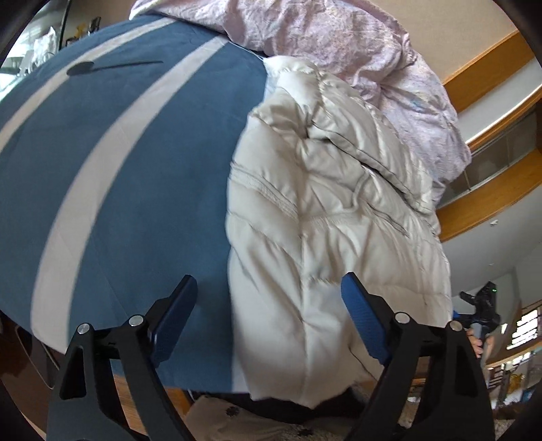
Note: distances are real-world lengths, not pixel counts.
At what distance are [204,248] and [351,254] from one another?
4.10 inches

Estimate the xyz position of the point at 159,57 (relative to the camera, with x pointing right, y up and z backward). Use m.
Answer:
(-0.142, 0.208, -0.176)

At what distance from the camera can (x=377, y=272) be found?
159mm

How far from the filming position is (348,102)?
231mm

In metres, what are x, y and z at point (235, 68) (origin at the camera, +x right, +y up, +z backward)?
(-0.054, 0.233, -0.257)

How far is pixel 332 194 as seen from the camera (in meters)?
0.17

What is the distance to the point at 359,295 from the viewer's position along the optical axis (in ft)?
0.30

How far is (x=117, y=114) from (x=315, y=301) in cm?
20.2

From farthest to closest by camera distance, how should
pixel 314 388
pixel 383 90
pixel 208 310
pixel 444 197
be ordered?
pixel 444 197, pixel 383 90, pixel 208 310, pixel 314 388

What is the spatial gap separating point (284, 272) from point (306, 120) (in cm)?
16.6

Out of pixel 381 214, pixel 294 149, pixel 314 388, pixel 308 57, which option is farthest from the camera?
pixel 308 57

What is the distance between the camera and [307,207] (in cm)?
15.0

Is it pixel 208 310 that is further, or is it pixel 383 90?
pixel 383 90

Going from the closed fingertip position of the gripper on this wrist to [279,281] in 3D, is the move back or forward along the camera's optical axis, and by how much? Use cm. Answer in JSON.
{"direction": "back", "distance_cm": 2.3}

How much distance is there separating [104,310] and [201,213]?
0.296 ft

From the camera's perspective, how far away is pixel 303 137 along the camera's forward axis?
0.652 ft

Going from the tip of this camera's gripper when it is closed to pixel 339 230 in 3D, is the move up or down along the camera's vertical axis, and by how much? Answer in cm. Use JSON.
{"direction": "up", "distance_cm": 2.7}

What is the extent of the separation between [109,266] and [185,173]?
0.278 feet

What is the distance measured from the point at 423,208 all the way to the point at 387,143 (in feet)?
0.59

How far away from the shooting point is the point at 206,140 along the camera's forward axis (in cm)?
16.6

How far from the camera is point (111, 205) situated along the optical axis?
3.97 inches

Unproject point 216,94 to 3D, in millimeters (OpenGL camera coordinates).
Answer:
(-62, 144, -203)

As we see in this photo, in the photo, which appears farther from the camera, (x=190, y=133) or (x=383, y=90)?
(x=383, y=90)

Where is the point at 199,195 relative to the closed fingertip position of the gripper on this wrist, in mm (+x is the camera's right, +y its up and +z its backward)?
(-51, 52, -12)

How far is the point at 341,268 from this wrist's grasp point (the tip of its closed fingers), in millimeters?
50

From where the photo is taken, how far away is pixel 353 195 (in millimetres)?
191

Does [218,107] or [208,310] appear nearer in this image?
[208,310]
